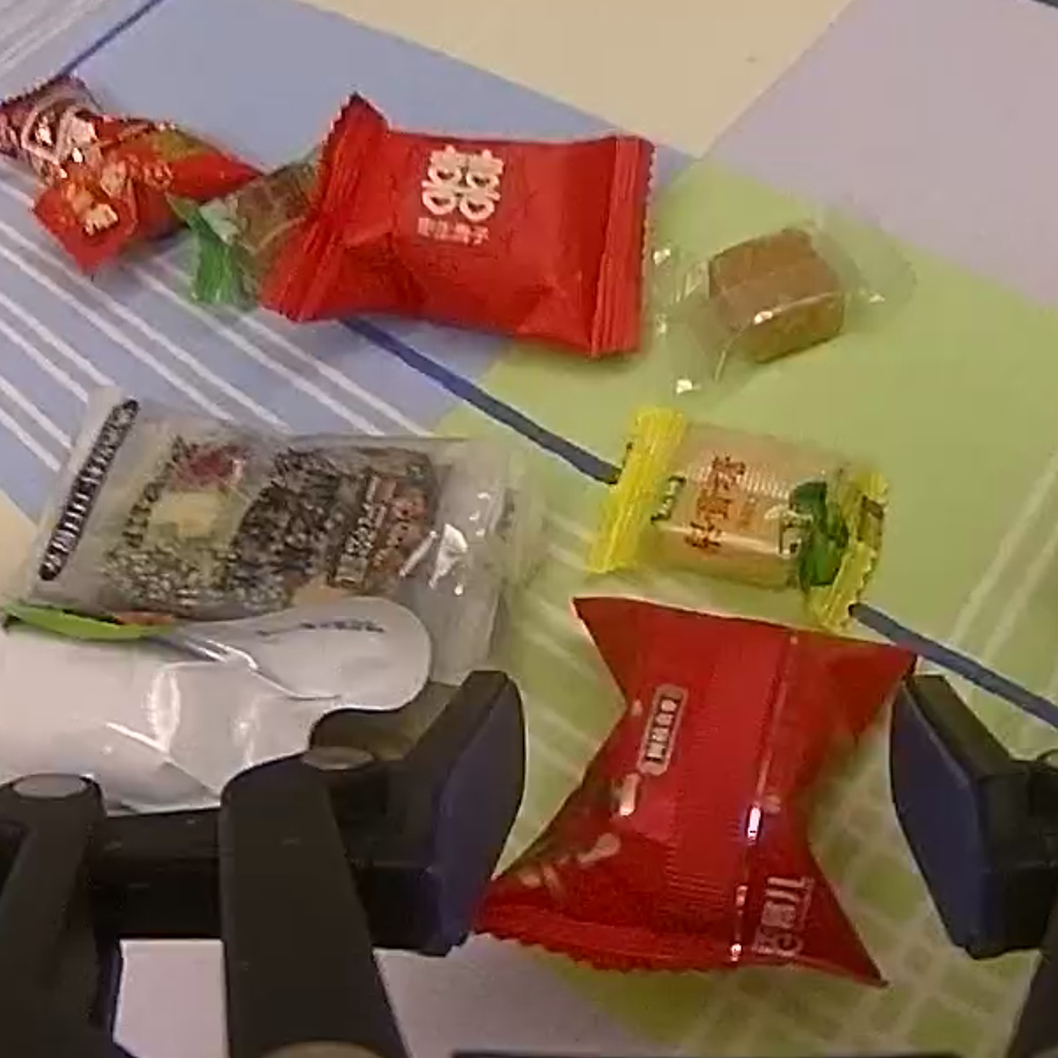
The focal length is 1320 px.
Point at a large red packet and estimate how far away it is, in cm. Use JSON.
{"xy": [470, 238], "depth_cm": 23.5}
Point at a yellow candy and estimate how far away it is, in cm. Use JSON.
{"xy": [743, 520], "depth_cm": 20.4}
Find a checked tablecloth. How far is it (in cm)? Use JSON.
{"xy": [919, 62], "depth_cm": 30.0}
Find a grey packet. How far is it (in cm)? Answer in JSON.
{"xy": [268, 520], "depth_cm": 19.5}
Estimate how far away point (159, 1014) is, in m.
0.16
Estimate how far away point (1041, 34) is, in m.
0.30
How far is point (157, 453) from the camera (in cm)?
20.6
